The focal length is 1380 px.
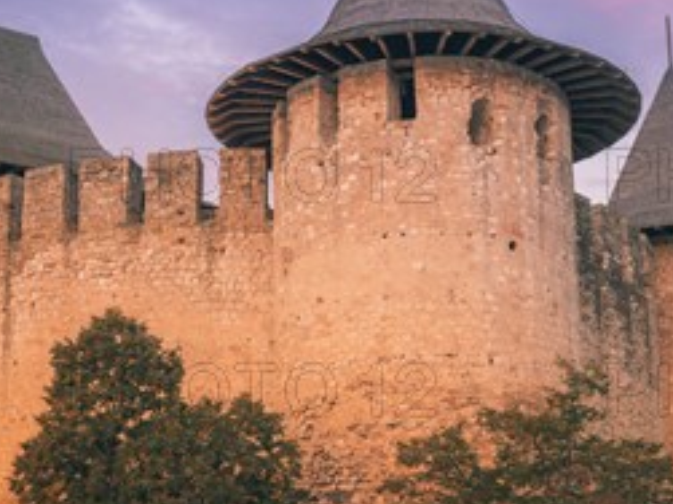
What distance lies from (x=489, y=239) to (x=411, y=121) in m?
2.87

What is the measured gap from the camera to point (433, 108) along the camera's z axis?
27.5 m

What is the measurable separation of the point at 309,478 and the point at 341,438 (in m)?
1.09

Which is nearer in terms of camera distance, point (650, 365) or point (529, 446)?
point (529, 446)

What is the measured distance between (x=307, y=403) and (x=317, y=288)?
2279 millimetres

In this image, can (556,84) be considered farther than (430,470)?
Yes

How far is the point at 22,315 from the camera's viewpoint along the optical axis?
3153 centimetres

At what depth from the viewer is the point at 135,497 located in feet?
75.8

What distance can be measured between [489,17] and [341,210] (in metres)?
4.98

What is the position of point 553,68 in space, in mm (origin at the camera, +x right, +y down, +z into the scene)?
(4507, -3811, 28643)

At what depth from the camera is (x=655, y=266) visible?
113 ft

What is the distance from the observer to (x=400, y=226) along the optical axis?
2688 cm

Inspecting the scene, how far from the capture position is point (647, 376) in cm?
3247

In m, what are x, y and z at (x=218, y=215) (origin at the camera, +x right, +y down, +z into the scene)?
(-2.57, -0.79, 30.08)

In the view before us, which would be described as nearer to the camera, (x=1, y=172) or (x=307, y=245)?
(x=307, y=245)

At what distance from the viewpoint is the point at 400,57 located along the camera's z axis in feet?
92.1

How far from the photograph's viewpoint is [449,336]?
85.9 feet

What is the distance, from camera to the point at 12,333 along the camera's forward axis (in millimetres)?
31562

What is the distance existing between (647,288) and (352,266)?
380 inches

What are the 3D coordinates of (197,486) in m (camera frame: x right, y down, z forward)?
(-2.31, 3.88, 22.86)

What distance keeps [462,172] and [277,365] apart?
5506 millimetres
